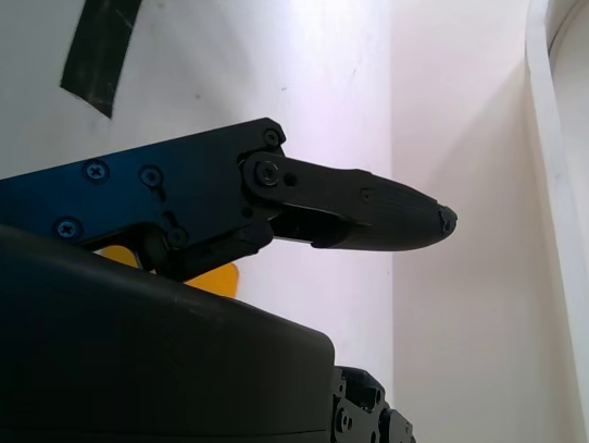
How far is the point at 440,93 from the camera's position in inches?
32.61

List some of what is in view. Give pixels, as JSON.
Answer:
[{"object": "yellow block", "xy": [215, 281]}]

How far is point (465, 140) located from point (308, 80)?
447 mm

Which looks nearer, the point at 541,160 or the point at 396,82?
the point at 541,160

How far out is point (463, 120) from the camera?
0.801m

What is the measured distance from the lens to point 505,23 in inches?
33.40

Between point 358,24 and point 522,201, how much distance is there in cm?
40.2

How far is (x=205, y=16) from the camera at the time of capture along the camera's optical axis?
12.11 inches

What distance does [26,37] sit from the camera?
0.624 ft

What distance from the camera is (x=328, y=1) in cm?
52.7

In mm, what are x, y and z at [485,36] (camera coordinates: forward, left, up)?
(850, -380, 368)

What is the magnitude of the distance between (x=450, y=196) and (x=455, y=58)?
29.6 cm

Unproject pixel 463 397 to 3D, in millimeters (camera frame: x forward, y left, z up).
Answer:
(644, -260, -271)

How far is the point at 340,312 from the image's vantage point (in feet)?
1.601

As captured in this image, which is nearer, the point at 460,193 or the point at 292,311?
the point at 292,311

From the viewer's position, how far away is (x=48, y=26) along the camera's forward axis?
20.0 centimetres

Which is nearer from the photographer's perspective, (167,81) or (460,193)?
(167,81)

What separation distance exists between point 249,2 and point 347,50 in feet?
0.801
